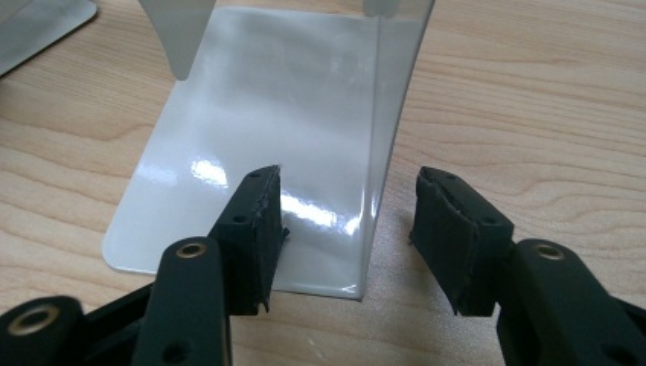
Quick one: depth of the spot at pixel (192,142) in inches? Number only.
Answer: 5.1
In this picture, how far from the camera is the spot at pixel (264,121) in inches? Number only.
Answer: 5.3
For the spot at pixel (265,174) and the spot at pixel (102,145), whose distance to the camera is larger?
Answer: spot at pixel (102,145)
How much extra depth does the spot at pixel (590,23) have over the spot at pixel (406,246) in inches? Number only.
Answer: 2.2
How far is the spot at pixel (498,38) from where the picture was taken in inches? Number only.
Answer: 6.2
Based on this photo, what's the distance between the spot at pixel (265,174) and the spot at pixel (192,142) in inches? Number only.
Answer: 2.3
